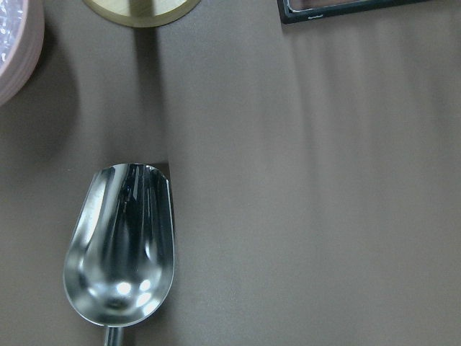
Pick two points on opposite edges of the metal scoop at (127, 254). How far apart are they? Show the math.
True span ≈ 9.6 cm
Edge pixels: (66, 254), (174, 254)
Span in pixels = 174 − 66 = 108 px
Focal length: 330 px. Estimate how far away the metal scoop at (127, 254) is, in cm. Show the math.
Distance from the camera = focal length × true span ÷ span in pixels = 330 × 9.6 ÷ 108 = 29.3 cm
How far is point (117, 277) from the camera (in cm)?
30.1
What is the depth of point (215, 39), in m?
0.34
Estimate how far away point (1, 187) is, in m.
0.33
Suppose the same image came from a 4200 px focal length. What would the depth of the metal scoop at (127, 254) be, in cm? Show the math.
Distance from the camera = focal length × true span ÷ span in pixels = 4200 × 9.6 ÷ 108 = 373.3 cm
